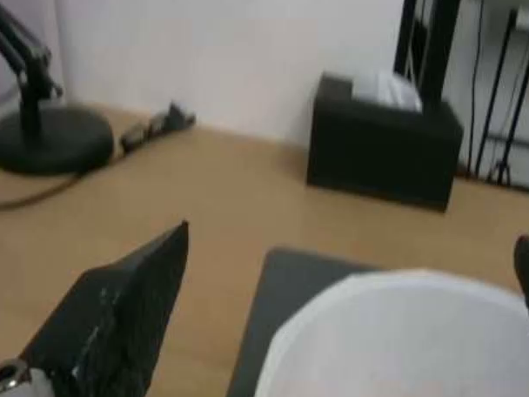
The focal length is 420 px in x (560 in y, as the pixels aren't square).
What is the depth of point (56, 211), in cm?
46.1
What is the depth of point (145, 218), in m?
0.476
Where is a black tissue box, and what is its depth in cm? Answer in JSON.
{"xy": [371, 149], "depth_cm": 56.2}
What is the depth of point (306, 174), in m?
0.585
